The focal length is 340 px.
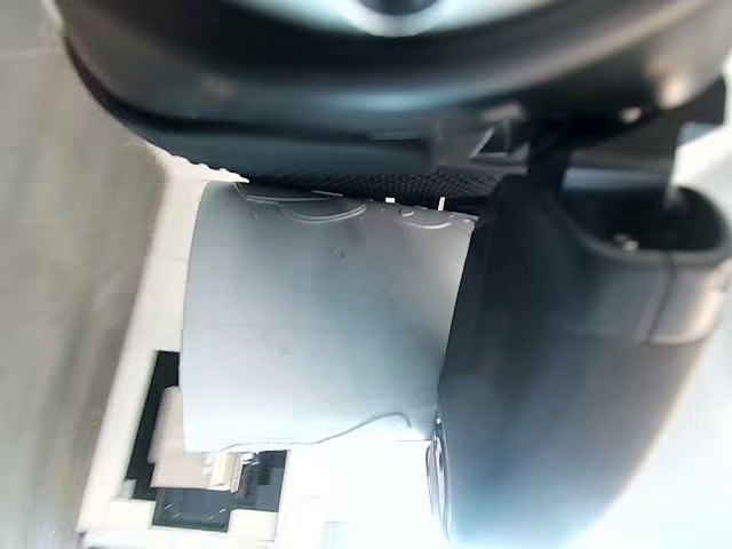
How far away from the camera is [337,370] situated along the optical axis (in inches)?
2.77

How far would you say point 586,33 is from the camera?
0.04 meters

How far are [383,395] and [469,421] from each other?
0.065 feet

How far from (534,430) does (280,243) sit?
5.7 cm

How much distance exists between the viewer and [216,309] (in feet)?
0.22

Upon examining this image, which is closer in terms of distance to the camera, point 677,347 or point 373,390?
point 677,347

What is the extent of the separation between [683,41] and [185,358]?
3.44 inches

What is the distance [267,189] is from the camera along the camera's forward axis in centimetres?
7.5

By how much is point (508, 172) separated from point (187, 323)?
6.5 centimetres

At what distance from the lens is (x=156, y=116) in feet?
0.16

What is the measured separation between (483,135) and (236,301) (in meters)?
0.05

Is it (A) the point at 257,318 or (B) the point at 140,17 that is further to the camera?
(A) the point at 257,318

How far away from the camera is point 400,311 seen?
0.07m

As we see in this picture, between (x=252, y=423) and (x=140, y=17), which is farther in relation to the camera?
(x=252, y=423)

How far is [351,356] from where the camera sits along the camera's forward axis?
2.79 inches

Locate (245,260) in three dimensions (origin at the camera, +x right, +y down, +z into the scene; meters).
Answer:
(-0.028, -0.007, 0.070)

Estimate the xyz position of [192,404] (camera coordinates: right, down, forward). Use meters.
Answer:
(-0.038, 0.022, 0.068)

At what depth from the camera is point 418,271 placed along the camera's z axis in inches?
2.95

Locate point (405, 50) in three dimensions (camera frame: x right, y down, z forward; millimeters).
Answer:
(2, -28, 39)

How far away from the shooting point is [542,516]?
0.182 feet

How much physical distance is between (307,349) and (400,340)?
0.065 ft
